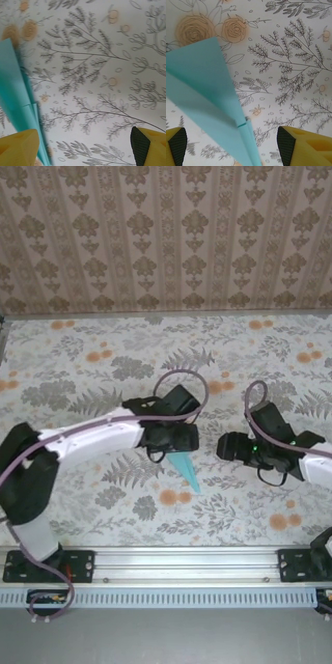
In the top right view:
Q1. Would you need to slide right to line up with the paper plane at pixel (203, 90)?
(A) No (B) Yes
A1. (A) No

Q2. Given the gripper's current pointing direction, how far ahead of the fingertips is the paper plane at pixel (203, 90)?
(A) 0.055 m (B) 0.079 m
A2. (A) 0.055 m

